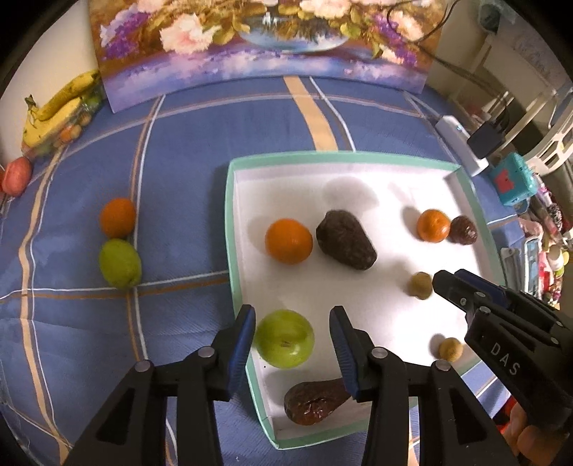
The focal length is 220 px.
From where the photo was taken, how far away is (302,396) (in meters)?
0.127

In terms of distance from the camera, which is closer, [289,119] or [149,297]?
[149,297]

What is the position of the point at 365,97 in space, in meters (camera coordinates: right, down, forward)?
(0.121, -0.245, 0.272)

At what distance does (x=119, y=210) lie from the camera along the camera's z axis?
0.490 ft

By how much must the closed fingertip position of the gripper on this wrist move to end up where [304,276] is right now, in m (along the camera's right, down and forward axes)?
(0.012, -0.015, 0.045)

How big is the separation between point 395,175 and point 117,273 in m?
0.290

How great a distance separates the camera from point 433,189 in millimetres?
227

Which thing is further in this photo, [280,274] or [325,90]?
[325,90]

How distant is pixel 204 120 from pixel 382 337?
0.982 feet

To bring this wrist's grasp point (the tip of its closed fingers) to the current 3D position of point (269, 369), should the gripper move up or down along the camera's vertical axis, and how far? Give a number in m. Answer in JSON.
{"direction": "down", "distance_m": 0.055}

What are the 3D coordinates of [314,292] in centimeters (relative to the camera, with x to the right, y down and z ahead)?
(2.0, 3.3, 17.3)

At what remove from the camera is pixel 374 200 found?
20.7 cm

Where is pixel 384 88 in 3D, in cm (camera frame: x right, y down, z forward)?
(17.8, -30.7, 29.9)

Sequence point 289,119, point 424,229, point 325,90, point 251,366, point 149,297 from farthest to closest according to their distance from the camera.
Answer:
point 325,90 → point 289,119 → point 424,229 → point 149,297 → point 251,366

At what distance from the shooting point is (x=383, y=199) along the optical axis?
209 mm

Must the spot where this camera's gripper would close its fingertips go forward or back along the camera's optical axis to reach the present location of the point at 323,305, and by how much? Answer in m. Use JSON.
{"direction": "forward", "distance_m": 0.040}

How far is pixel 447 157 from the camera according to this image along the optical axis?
10.19 inches

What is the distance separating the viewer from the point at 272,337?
0.372ft

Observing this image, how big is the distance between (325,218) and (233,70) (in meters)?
0.283

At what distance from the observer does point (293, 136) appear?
0.706ft

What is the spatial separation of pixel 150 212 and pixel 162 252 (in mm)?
46

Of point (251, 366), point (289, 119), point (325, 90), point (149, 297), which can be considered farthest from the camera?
point (325, 90)

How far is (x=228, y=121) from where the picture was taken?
0.717ft

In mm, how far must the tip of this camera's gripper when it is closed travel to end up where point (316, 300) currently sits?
46

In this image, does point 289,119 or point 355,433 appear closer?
point 355,433

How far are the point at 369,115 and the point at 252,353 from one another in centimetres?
32.0

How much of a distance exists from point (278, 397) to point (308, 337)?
71mm
